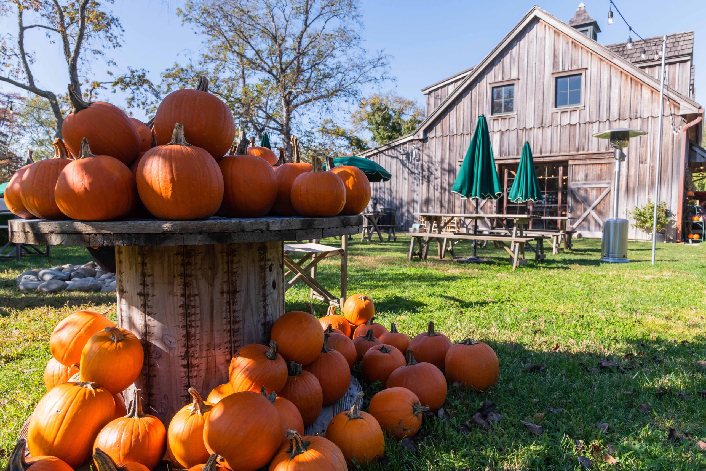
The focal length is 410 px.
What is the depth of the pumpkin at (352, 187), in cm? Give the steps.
Opposite edges: (343, 165), (358, 214)
Real size ~ 30.9 cm
Apparent size = sqrt((358 - 343)**2 + (214 - 165)**2) = 51 px
Depth = focal length * real size / apparent size = 410 * 30.9 / 51 = 248.4 cm
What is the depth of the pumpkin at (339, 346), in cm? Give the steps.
Opposite edges: (325, 330), (356, 359)
Real size ~ 27.0 cm
Apparent size = sqrt((356 - 325)**2 + (359 - 330)**2) = 42 px
Depth = focal length * real size / apparent size = 410 * 27.0 / 42 = 263.6 cm
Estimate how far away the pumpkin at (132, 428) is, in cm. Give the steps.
Opposite edges: (140, 390), (93, 448)
Real size ~ 30.1 cm
Apparent size = sqrt((140 - 93)**2 + (448 - 390)**2) = 75 px
Depth = focal length * real size / apparent size = 410 * 30.1 / 75 = 164.5 cm
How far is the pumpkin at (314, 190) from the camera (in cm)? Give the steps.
Opposite edges: (315, 156), (315, 216)
Real size ~ 30.1 cm
Apparent size = 216 - 156 = 60 px
Depth = focal length * real size / apparent size = 410 * 30.1 / 60 = 205.7 cm
